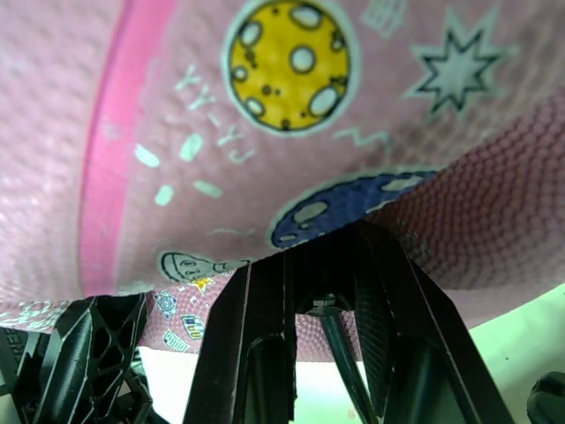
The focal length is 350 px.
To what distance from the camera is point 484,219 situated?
0.072m

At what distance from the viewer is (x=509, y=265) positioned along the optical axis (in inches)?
2.95

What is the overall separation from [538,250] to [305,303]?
4.9 centimetres

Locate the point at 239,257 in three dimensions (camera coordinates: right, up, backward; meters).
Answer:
(-0.008, -0.009, -0.064)

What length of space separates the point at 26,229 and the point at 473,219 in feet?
0.276

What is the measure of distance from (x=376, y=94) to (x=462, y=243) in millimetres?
45

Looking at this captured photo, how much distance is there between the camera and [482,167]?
68 millimetres

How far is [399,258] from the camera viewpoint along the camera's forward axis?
0.225 ft

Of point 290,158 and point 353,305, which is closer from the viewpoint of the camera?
point 290,158

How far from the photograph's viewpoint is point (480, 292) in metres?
0.082

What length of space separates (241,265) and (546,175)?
0.058m

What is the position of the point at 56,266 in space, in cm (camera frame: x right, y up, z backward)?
(-4.0, -1.0, -6.0)

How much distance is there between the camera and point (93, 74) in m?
0.047

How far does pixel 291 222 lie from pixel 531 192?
4.6cm

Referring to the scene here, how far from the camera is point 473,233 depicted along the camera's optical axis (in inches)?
2.94

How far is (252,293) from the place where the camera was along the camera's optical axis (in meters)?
0.064

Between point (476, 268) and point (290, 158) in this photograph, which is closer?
point (290, 158)

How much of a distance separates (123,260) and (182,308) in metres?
0.062

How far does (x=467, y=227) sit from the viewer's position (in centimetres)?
7.5

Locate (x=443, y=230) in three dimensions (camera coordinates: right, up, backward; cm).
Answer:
(3.6, -0.5, -7.8)
